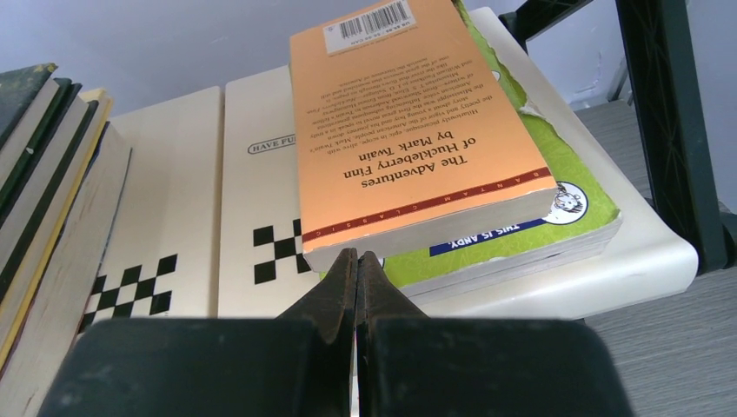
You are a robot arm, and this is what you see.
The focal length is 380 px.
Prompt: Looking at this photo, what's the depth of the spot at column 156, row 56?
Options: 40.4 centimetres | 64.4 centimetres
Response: 40.4 centimetres

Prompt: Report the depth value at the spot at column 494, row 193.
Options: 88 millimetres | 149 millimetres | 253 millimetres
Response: 149 millimetres

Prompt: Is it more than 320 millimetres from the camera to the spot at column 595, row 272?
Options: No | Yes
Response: No

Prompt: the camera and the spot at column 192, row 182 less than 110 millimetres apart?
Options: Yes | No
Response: No

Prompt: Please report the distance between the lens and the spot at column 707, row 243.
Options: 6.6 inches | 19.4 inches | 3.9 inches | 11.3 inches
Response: 6.6 inches

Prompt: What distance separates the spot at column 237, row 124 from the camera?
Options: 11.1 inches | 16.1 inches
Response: 11.1 inches

